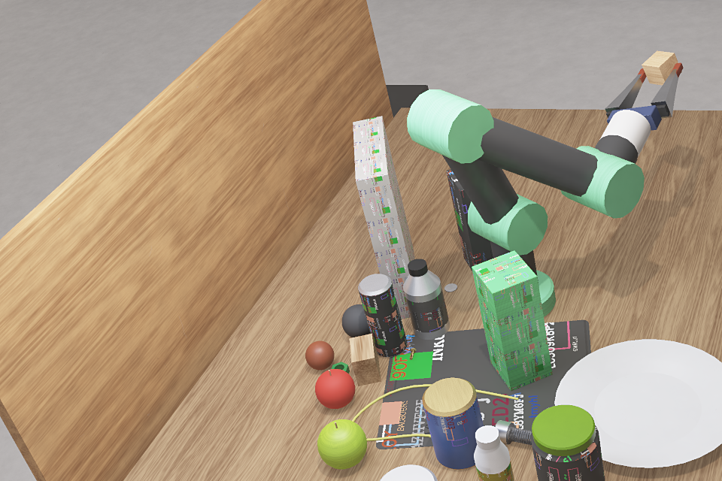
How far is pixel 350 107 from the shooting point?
7.280ft

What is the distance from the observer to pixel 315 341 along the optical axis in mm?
1677

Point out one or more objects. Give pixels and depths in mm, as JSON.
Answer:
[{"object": "jar", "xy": [566, 445], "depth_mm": 1279}, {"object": "box", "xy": [513, 319], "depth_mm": 1480}]

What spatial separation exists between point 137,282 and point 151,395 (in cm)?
18.9

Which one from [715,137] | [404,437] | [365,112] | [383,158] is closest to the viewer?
[404,437]

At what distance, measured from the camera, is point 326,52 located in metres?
2.11

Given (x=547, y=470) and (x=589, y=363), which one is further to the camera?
(x=589, y=363)

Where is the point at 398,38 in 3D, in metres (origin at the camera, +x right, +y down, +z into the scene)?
(0.163, -0.868, 4.511)

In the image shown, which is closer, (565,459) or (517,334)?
(565,459)

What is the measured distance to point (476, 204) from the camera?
61.36 inches

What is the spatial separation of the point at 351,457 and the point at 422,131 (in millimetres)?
465

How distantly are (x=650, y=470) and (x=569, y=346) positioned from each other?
274mm

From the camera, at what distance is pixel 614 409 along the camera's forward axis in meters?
1.47

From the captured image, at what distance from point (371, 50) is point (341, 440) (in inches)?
42.67

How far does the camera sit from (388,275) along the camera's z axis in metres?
1.69

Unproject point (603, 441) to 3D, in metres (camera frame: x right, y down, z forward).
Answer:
(0.327, 0.272, 1.417)

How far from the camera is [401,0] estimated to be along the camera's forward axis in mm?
4863

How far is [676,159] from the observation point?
1.95 metres
